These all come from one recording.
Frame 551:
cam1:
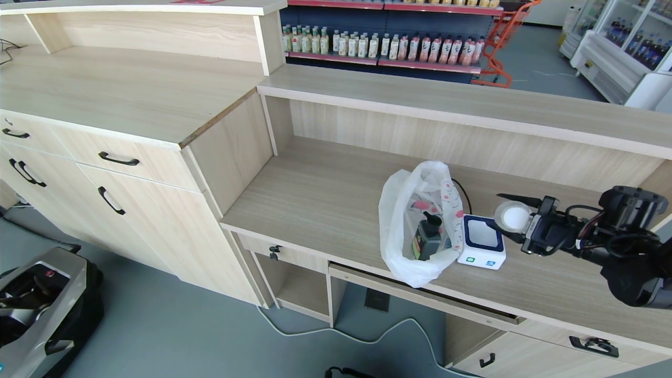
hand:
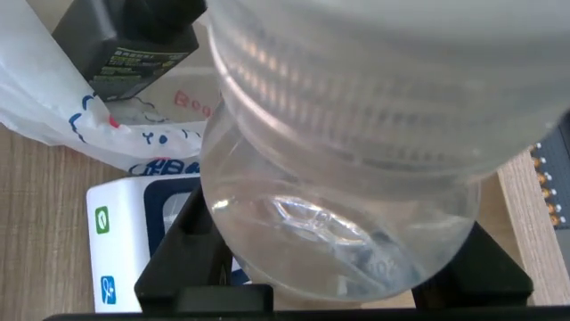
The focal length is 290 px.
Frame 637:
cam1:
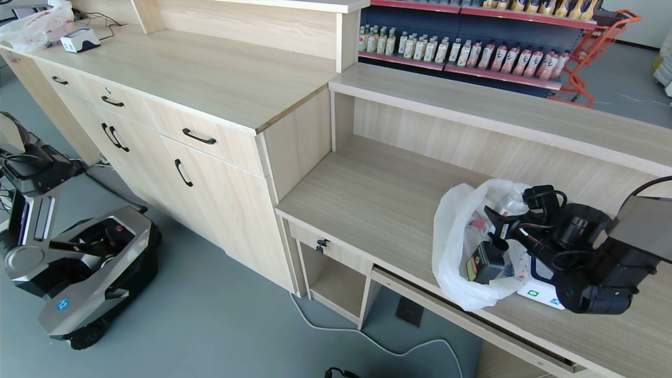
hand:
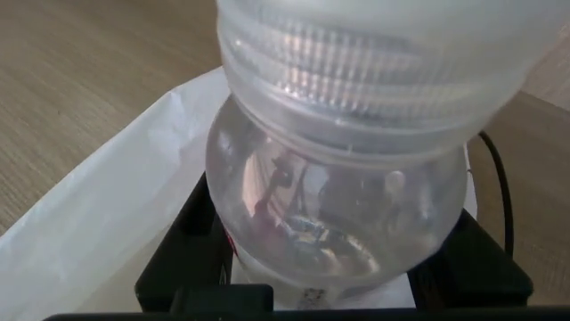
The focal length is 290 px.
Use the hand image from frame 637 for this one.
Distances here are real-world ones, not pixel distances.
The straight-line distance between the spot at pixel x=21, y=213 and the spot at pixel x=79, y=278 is 79 millimeters.
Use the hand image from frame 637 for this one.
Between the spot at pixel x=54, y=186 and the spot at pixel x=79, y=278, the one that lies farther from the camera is the spot at pixel x=54, y=186.
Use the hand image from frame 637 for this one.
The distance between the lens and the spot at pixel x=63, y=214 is 216 millimeters.
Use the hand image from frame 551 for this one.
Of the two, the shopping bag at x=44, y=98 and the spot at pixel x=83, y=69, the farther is the spot at pixel x=83, y=69.
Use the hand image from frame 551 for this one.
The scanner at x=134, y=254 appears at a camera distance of 181 millimeters.
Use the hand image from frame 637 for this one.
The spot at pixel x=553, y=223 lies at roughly 231 millimeters from the camera.
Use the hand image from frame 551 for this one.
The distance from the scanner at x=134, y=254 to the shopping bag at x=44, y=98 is 102 millimeters.
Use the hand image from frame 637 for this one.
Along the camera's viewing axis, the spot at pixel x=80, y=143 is 260 millimeters out.
